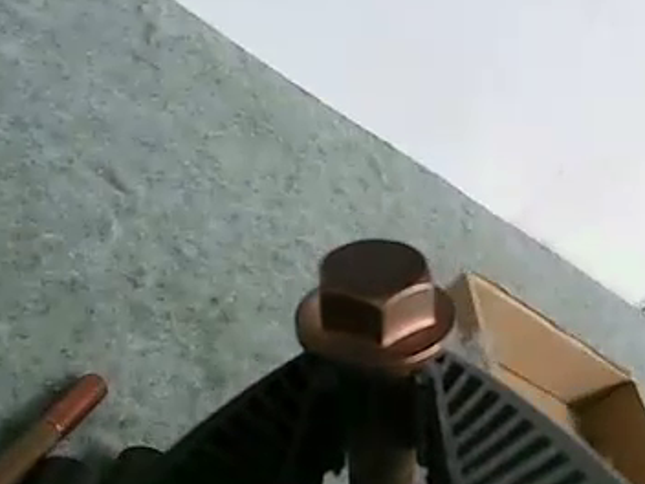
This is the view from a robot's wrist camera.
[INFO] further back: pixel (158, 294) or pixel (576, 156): pixel (576, 156)
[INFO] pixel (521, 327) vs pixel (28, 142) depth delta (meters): 0.13
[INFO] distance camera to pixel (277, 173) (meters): 0.42
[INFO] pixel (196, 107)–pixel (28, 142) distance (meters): 0.11
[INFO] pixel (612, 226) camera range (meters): 0.67
